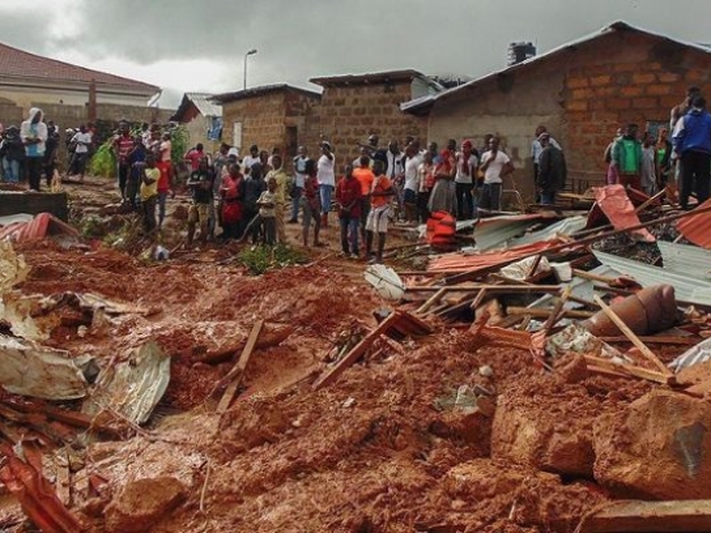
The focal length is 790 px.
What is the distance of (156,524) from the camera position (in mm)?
3924

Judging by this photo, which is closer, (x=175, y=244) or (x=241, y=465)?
(x=241, y=465)

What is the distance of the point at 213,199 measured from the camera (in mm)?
14076

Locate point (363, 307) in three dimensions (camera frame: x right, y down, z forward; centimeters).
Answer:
(9, 43, 819)

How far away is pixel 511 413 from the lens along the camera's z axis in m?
4.20

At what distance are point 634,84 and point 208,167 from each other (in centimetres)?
763

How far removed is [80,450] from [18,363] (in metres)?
0.93

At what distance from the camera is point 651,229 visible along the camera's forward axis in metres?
9.20

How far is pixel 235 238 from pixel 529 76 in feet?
21.0

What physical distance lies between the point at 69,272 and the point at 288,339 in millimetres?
3727

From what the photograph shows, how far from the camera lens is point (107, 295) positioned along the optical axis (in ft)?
28.8

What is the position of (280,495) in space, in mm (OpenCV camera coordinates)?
(-380, 1162, 3988)

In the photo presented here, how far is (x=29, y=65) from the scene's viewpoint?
36.2 meters

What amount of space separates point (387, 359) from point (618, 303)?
78.8 inches

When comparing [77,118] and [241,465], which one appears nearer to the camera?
[241,465]

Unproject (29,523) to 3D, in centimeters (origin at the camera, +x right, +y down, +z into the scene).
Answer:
(-167, 132, 405)

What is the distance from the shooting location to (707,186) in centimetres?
1055

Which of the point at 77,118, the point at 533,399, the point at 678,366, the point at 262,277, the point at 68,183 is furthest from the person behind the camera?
the point at 77,118

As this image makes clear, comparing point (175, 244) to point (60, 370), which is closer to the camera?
point (60, 370)

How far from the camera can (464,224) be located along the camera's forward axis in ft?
38.3

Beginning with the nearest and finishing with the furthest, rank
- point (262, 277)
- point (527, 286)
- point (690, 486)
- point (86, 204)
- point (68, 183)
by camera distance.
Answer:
point (690, 486)
point (527, 286)
point (262, 277)
point (86, 204)
point (68, 183)

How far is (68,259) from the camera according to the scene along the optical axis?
33.5ft

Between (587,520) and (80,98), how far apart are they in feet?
120
